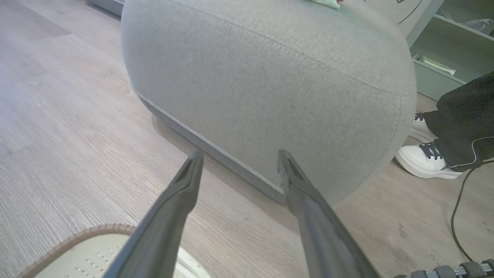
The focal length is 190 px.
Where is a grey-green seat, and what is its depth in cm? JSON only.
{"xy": [270, 77], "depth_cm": 24.9}
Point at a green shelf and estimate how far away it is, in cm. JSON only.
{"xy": [443, 58], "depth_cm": 115.8}
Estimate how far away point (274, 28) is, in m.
0.246
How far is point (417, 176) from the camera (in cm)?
62.9
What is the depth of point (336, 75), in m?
0.222
